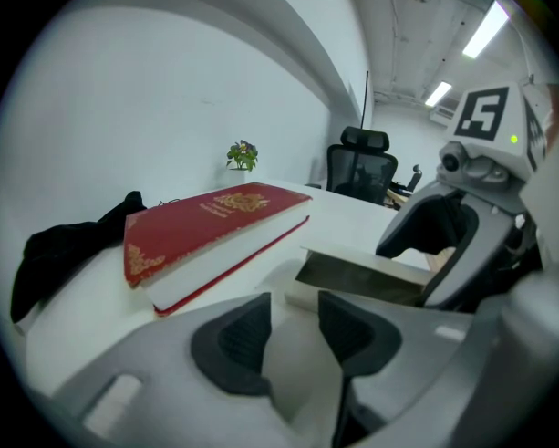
> Please determine whether the spot at pixel column 271, row 347 is closer to the camera than the spot at pixel column 356, row 211.
Yes
> how much further back is the spot at pixel column 189, row 201 compared to the spot at pixel column 267, row 313
Approx. 12.4 cm
> how far is the spot at pixel column 271, row 347 from the spot at pixel column 189, row 201 in real life
Approx. 23.6 cm
> Is the spot at pixel column 308, row 345 more than 20 cm from where the picture was taken?
No
> How far from the camera would you say the spot at pixel column 332, row 221 is?
Approx. 27.6 cm
> Find the depth of the spot at pixel column 162, row 263.
Approx. 8.4 cm
